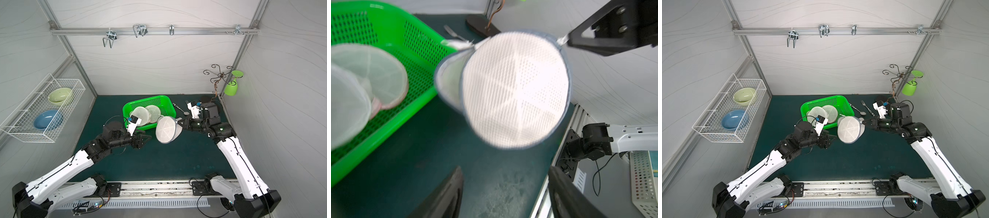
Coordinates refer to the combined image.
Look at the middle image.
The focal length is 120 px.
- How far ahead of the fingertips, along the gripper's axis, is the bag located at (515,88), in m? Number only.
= 0.07
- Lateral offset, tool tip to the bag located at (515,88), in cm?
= 1 right
